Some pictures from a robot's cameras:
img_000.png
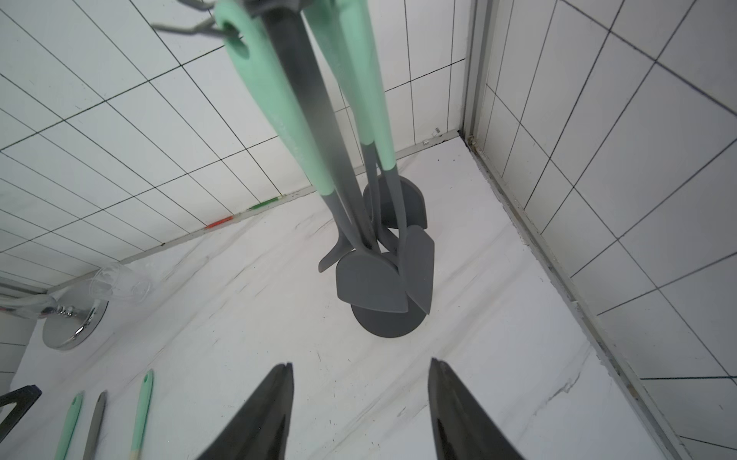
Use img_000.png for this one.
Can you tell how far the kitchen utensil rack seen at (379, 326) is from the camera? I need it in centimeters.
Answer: 42.3
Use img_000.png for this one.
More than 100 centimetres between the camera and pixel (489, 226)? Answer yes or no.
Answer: No
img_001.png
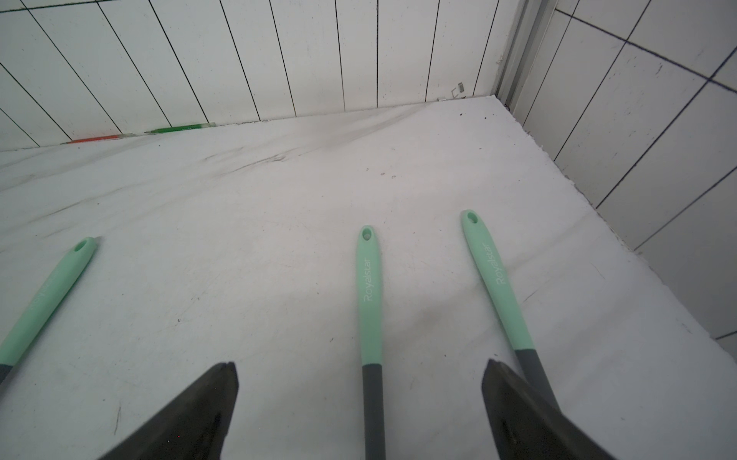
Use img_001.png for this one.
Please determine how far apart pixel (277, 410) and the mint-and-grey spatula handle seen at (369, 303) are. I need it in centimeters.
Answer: 8.3
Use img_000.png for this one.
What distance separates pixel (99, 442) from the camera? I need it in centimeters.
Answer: 45.7
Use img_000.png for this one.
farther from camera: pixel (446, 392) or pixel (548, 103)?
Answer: pixel (548, 103)
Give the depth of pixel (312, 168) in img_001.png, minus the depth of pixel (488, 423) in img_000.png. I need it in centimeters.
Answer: 23.2
